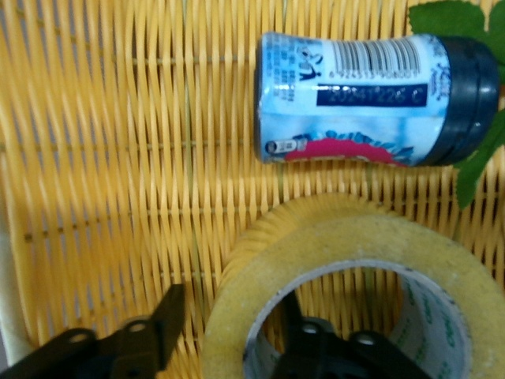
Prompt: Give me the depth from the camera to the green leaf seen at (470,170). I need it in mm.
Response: 130

